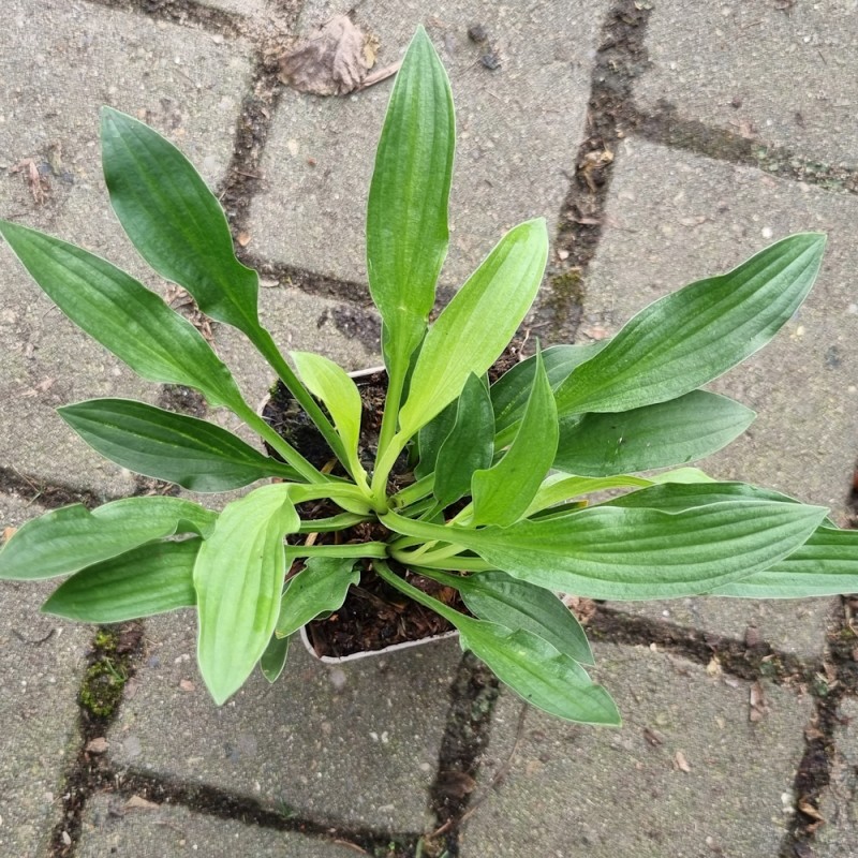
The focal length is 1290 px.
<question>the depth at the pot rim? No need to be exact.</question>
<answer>42cm</answer>
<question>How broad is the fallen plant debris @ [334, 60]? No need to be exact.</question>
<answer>3cm</answer>
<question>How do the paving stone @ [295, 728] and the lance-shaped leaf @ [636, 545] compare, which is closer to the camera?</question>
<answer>the lance-shaped leaf</answer>
